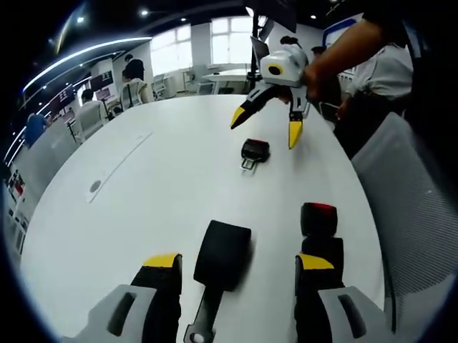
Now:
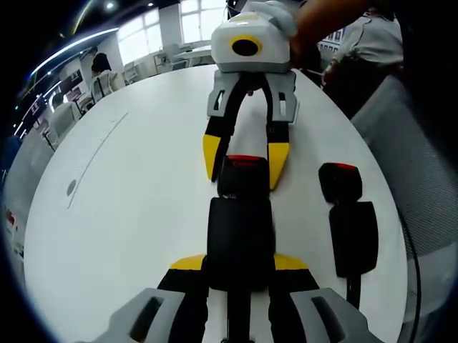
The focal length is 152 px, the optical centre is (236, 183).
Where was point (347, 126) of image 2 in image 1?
[346, 165]
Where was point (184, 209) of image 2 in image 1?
[189, 222]
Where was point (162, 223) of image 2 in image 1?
[170, 228]
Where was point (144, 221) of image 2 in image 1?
[158, 224]
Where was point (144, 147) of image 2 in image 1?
[166, 167]
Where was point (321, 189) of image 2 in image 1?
[301, 223]
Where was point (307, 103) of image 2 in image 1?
[312, 144]
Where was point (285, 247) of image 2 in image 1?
[258, 263]
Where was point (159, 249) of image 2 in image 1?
[164, 246]
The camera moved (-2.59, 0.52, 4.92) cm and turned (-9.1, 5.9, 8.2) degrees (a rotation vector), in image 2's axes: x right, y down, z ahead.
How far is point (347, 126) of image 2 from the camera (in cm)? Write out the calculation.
In image 1: (346, 165)
Lens distortion: too large to triangulate
Estimated depth ≈ 24.2 cm
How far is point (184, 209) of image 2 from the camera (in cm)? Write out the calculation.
In image 1: (189, 222)
Lens distortion: small
Corrected for the turn = (189, 222) rotated by (9.1, -5.9, -8.2) degrees = (178, 205)
Disparity in x = 178 − 184 = -6 px, too small to triangulate
Estimated depth ≈ 15.2 cm
